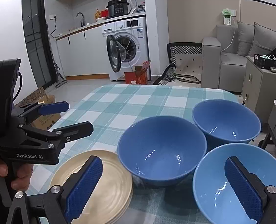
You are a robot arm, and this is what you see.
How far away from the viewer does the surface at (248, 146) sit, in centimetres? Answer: 21.4 centimetres
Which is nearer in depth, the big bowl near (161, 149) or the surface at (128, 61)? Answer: the big bowl near (161, 149)
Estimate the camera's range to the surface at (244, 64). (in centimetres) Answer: 115.8 centimetres
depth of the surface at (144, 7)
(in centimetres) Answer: 151.6 centimetres
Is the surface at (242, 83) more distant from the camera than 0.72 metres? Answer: yes
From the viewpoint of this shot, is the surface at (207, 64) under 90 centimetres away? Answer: no
